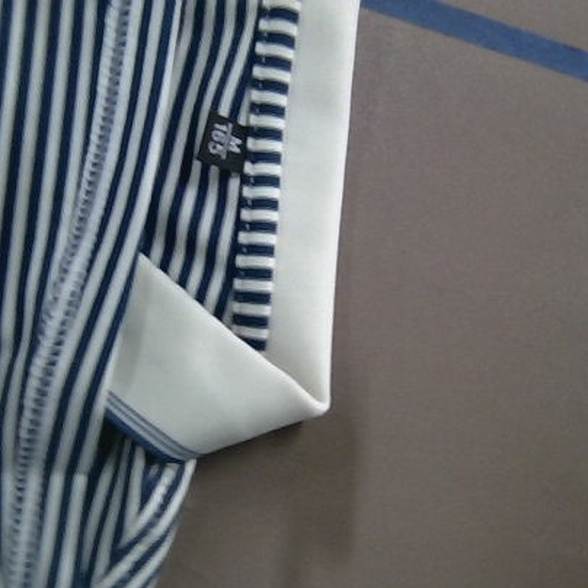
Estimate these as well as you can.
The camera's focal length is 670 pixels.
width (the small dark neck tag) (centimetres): 1.2
